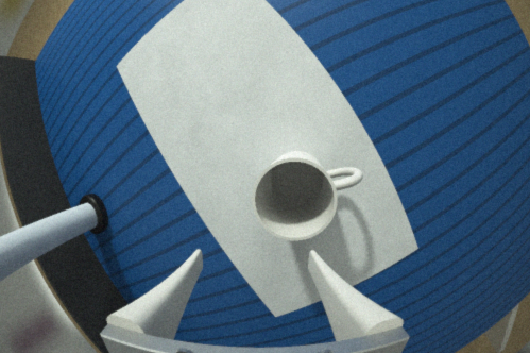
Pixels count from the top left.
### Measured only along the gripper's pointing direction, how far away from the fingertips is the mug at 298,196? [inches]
7.1 in along the approach axis.

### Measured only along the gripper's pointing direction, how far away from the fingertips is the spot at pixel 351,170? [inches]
4.6 in along the approach axis.

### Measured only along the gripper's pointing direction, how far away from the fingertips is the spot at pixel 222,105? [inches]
7.7 in along the approach axis.

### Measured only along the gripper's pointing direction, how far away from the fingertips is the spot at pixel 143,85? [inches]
8.7 in along the approach axis.

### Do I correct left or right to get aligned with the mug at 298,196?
Looks like right.

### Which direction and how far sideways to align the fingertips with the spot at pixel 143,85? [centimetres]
My estimate is 19.2 cm left.

